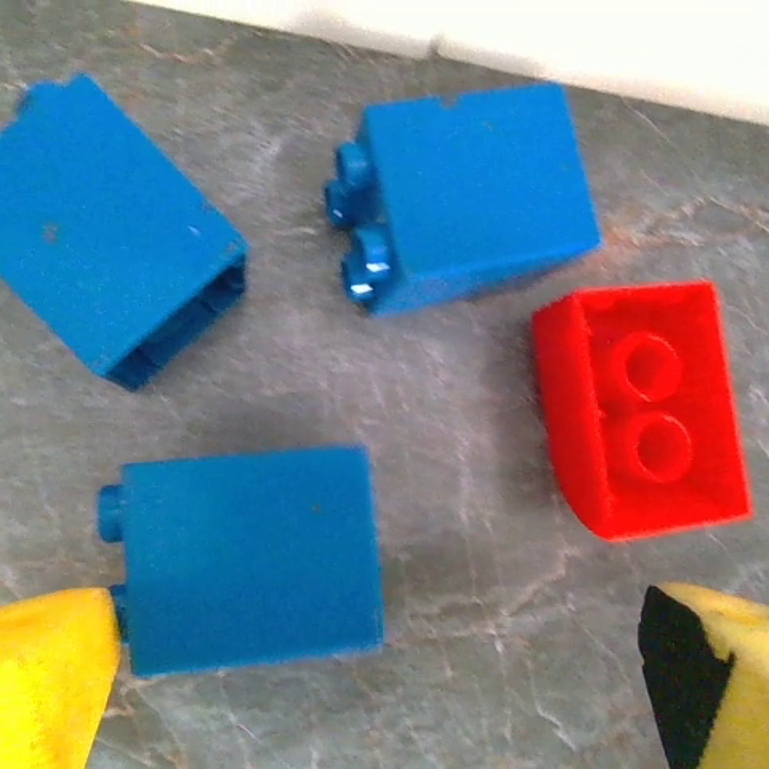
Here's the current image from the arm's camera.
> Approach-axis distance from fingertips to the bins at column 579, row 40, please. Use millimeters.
65 millimeters along the approach axis.
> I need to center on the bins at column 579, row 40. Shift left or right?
The answer is right.
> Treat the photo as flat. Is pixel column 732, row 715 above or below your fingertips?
Pixel column 732, row 715 appears below the fingertips in the photo.
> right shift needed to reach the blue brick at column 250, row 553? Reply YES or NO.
NO
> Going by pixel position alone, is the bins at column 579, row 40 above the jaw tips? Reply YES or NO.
YES.
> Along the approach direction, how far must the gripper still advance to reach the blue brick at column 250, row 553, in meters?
0.007 meters.
